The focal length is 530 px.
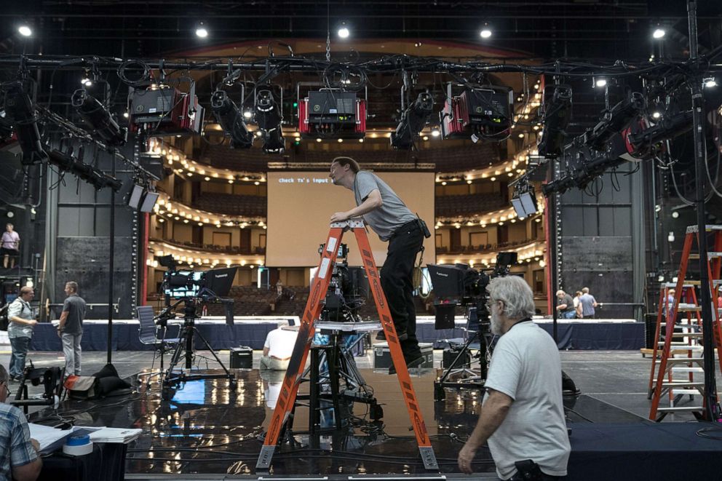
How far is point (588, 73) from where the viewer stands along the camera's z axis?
650 centimetres

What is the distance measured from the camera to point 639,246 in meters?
18.8

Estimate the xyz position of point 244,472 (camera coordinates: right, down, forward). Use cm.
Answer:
(-69, 138, 319)

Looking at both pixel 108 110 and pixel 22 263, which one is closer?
pixel 108 110

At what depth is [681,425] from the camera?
3617 mm

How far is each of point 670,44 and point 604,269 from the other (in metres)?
7.54

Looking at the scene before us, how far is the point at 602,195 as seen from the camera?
19125 millimetres

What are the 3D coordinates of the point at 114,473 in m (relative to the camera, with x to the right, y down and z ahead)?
(-1.38, 1.31, 3.00)

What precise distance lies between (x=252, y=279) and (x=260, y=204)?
5595mm

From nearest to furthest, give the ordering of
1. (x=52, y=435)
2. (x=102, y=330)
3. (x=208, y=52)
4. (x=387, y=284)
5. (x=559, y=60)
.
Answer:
1. (x=52, y=435)
2. (x=387, y=284)
3. (x=559, y=60)
4. (x=102, y=330)
5. (x=208, y=52)

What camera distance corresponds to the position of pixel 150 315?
1016 centimetres

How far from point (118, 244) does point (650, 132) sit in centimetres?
1720

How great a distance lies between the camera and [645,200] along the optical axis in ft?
62.4

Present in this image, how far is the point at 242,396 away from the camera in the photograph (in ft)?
19.5

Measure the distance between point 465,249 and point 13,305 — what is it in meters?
30.0

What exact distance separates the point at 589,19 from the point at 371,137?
2140 cm

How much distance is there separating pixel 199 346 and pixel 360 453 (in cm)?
1188

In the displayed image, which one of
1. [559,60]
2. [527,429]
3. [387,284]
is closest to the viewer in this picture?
[527,429]

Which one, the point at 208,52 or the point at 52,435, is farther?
the point at 208,52

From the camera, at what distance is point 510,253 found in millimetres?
5766

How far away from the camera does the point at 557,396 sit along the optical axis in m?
2.38

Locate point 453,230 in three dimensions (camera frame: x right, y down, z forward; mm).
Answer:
(6753, -747, 39219)
